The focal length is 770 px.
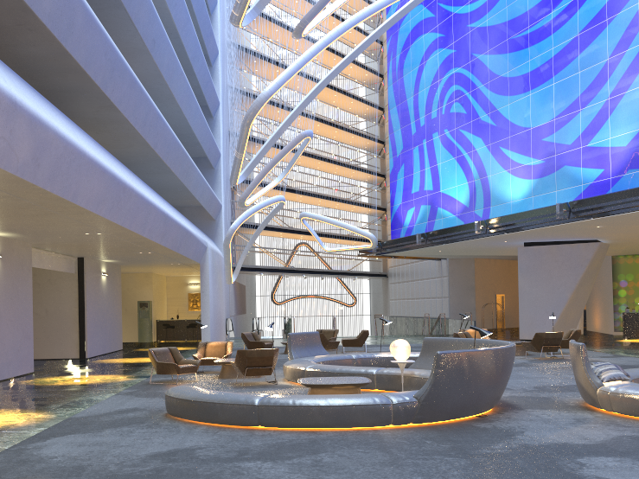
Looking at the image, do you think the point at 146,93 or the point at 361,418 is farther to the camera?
the point at 146,93

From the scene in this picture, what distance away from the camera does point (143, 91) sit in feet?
58.9

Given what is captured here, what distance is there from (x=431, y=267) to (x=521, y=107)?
65.3ft

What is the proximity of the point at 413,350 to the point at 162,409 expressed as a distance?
15.7 metres

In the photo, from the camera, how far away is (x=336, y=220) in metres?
38.2

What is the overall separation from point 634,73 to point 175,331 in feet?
76.7

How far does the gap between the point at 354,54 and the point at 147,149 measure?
812 cm

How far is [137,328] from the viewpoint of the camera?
37.7m

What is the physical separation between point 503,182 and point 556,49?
17.7 feet

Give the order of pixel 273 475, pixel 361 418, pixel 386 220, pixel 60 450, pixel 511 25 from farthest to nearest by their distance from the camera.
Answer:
pixel 386 220 → pixel 511 25 → pixel 361 418 → pixel 60 450 → pixel 273 475

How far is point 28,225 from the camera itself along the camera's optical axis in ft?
52.3

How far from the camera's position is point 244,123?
77.2 ft

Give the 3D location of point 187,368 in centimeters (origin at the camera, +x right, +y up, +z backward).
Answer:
(-285, -278, -1622)

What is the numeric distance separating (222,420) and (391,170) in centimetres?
3209

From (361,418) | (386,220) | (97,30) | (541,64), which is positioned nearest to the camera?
(361,418)

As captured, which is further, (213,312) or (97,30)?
(213,312)

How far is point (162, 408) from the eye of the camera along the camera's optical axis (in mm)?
12148

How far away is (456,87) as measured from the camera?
1371 inches

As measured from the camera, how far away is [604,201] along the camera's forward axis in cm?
2332

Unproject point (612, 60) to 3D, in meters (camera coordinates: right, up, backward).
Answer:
(9.30, 5.64, -25.53)

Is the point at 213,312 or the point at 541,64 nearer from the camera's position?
the point at 541,64

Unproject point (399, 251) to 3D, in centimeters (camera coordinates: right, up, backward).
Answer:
(392, -60, -3833)

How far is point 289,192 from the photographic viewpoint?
48872 mm
